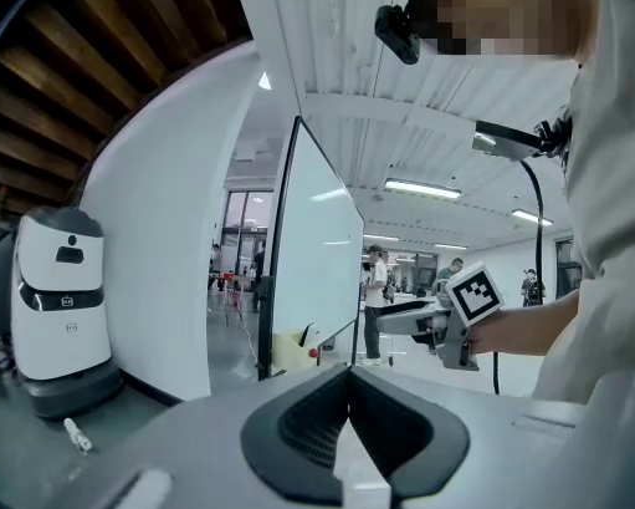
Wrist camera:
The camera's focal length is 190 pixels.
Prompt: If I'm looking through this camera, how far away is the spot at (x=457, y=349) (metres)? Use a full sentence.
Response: The camera is separated from the spot at (x=457, y=349) by 0.2 m.

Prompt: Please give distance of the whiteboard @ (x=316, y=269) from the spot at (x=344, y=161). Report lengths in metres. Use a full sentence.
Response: A string stretched from the whiteboard @ (x=316, y=269) to the spot at (x=344, y=161) would measure 2.6 m.

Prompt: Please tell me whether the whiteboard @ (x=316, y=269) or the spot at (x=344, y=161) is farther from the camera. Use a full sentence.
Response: Between the spot at (x=344, y=161) and the whiteboard @ (x=316, y=269), the one that lies farther from the camera is the spot at (x=344, y=161).

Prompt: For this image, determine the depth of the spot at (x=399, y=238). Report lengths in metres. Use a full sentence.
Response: Seen from the camera, the spot at (x=399, y=238) lies at a depth of 4.0 m.

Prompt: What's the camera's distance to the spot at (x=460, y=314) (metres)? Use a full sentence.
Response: The spot at (x=460, y=314) appears at a camera distance of 0.2 m.

